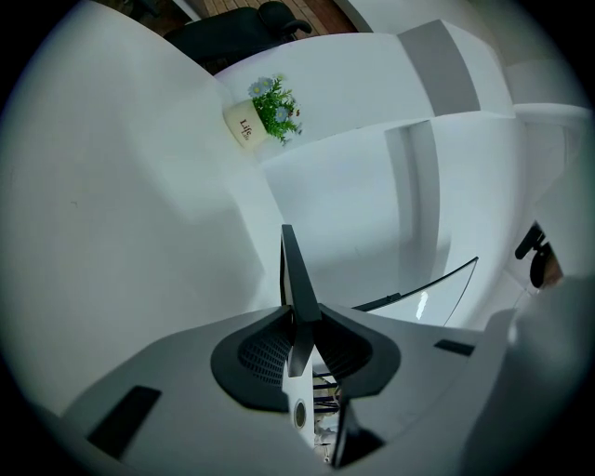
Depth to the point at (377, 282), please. Roughly 865 millimetres
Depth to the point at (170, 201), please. Roughly 107 millimetres
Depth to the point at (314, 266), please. Roughly 805 millimetres
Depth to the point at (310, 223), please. Roughly 691 millimetres
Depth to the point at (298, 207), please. Roughly 657 millimetres
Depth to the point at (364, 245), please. Roughly 746 millimetres
